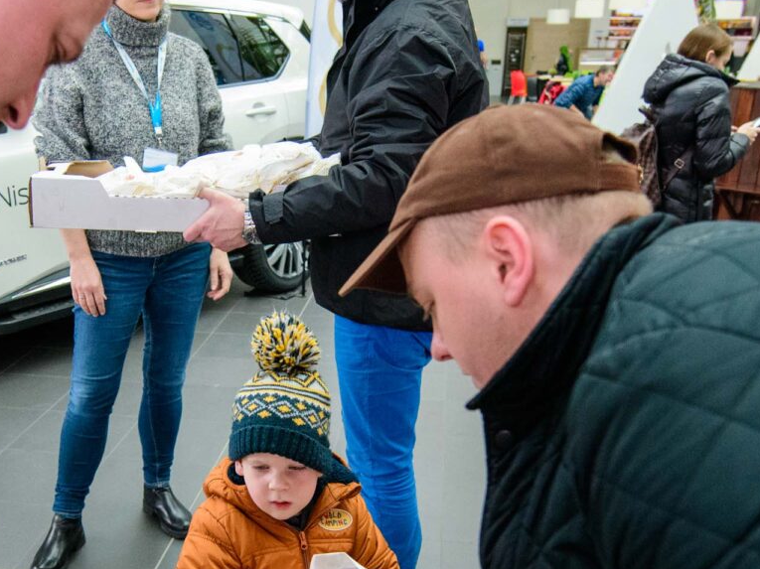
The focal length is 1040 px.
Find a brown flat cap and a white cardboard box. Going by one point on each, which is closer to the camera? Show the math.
Brown flat cap: at (500, 175), depth ≈ 88.5 cm
White cardboard box: at (101, 209), depth ≈ 183.9 cm
Compare the depths: 88.5 < 183.9
Closer: brown flat cap
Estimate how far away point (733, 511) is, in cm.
62.8
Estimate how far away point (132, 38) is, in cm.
216.2
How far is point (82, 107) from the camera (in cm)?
212.7
